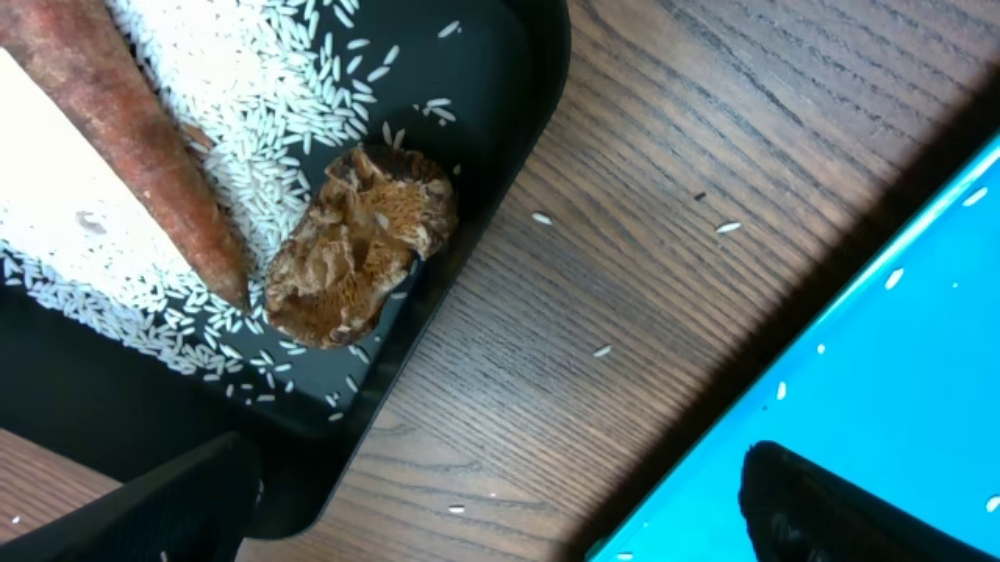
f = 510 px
Which way is the black tray at pixel [96, 400] from the gripper, left or right?

left

The sausage at pixel [60, 38], left or right of the fingertips, and how much? Say it as you would aloud.

left by eleven centimetres

Along the approach direction, how far must the gripper still advance to reach the black tray at pixel [96, 400]? Say it as you would aloud.

seven centimetres

Does the TCP fall short of the sausage at pixel [60, 38] after 5 centimetres along its heading? Yes or no?

yes

